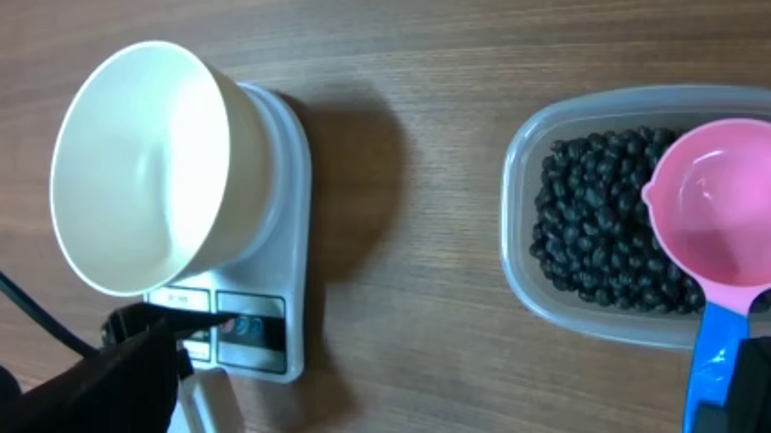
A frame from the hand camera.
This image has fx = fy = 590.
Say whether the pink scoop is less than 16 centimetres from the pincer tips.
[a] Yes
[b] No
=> [b] No
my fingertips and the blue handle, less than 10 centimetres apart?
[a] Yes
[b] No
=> [b] No
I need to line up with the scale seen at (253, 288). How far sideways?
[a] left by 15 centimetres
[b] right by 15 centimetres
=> [a] left by 15 centimetres
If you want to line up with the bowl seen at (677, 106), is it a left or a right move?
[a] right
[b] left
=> [a] right
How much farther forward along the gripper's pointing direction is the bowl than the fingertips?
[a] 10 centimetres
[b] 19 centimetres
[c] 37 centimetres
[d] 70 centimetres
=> [b] 19 centimetres
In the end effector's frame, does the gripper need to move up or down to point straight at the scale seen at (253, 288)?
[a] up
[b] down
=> [b] down
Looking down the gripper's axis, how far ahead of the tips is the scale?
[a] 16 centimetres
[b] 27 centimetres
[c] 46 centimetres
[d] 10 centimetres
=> [b] 27 centimetres
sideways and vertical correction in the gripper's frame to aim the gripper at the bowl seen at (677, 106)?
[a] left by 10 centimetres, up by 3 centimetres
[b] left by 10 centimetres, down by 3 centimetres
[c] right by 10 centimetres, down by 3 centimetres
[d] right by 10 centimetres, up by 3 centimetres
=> [c] right by 10 centimetres, down by 3 centimetres
